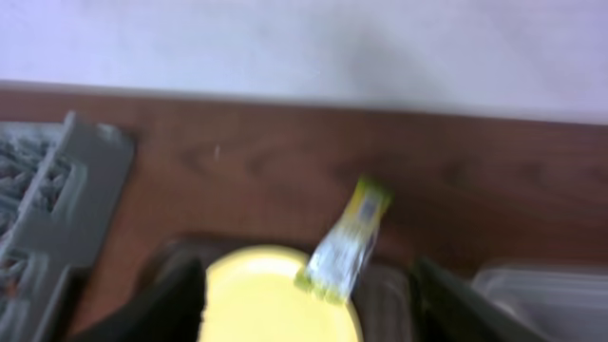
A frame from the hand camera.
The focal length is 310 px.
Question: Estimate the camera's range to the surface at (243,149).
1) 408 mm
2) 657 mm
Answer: 1)

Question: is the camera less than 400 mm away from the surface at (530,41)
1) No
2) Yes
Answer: 2)

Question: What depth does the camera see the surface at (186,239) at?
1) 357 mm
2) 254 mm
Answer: 1)

